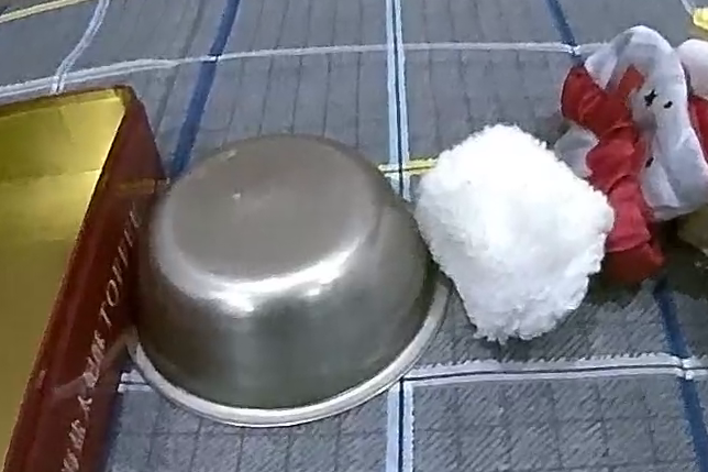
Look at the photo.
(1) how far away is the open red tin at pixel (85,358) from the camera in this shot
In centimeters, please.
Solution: 21.6 cm
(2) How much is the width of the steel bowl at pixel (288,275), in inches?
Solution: 4.5 in
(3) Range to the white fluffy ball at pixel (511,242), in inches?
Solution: 8.3 in
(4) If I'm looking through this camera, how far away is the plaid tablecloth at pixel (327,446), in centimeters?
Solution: 22.0 cm
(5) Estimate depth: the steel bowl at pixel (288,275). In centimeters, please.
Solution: 21.6 cm
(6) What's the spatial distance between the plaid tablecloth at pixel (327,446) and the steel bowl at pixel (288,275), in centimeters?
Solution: 5.7 cm
